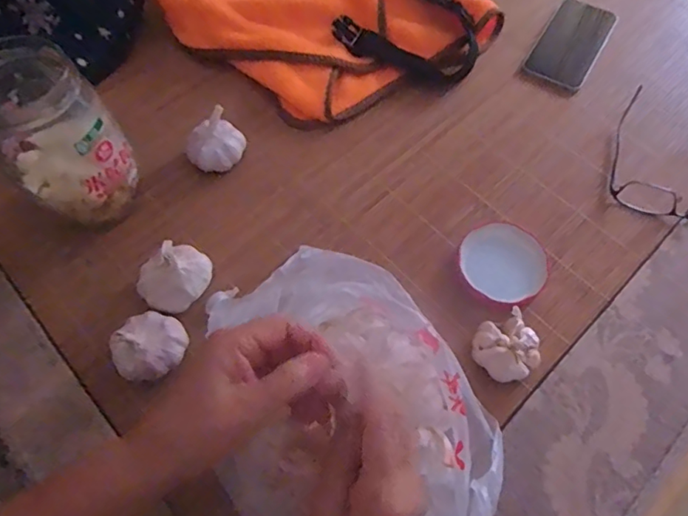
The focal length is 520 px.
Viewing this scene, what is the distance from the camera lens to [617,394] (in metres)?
0.428

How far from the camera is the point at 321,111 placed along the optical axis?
0.562m

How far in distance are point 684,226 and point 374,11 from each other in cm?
40.9

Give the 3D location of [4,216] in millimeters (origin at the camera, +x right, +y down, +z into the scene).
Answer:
(-331, -41, 529)

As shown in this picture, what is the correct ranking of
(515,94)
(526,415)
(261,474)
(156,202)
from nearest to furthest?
1. (261,474)
2. (526,415)
3. (156,202)
4. (515,94)

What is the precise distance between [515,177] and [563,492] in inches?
11.78

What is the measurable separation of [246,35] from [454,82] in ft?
0.784

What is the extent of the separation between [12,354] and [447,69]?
522 millimetres

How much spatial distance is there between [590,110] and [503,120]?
101 millimetres

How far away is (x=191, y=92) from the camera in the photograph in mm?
611

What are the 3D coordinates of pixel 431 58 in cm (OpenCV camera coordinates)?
(10.3, -23.4, 60.8)

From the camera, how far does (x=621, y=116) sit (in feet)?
1.863

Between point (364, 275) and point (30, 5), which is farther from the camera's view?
point (30, 5)

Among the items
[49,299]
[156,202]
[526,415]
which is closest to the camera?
[526,415]

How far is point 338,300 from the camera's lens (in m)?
0.409

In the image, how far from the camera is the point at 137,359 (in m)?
0.422

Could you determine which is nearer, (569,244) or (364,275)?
(364,275)

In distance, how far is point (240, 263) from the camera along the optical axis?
1.625ft

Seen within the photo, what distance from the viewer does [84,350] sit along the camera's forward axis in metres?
0.462

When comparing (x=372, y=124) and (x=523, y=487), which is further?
(x=372, y=124)

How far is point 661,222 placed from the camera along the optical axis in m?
0.502

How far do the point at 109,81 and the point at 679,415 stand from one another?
668mm

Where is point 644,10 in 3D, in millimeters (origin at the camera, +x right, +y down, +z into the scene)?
(393, -323, 662)
